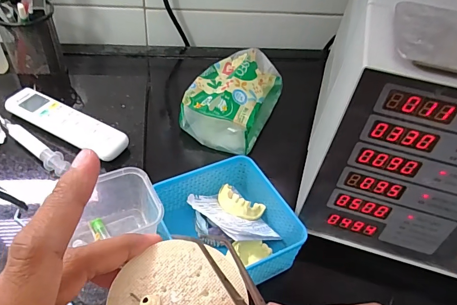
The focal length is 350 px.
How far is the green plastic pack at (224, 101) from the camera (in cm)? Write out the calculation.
Opposite edges: (257, 48), (204, 145)
Physical size parallel to the image plane ~ 17.1 cm
Apparent size = sqrt((257 - 204)**2 + (145 - 48)**2) = 111 px
Depth = focal length * physical size / apparent size = 350 * 17.1 / 111 = 53.9 cm
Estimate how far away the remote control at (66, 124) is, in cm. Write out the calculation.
Opposite edges: (12, 95), (123, 151)
Physical size parallel to the image plane ~ 16.5 cm
Apparent size = sqrt((123 - 12)**2 + (151 - 95)**2) = 124 px
Depth = focal length * physical size / apparent size = 350 * 16.5 / 124 = 46.6 cm
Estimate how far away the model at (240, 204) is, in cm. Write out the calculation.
Opposite edges: (218, 192), (260, 217)
Physical size parallel to the image plane ~ 5.7 cm
Apparent size = sqrt((260 - 218)**2 + (217 - 192)**2) = 49 px
Depth = focal length * physical size / apparent size = 350 * 5.7 / 49 = 40.7 cm
